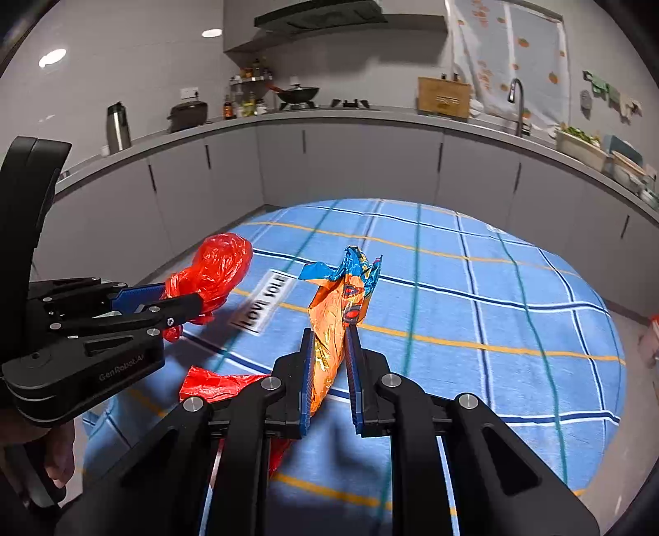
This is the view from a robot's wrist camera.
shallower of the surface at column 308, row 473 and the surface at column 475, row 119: The surface at column 308, row 473.
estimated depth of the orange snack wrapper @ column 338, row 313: 0.13 m.
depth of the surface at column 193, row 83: 1.44 m.
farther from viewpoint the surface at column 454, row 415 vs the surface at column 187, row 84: The surface at column 187, row 84.
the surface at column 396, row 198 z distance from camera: 1.40 m.
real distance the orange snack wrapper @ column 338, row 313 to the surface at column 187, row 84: 2.27 m.
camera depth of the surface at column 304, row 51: 1.56 m.
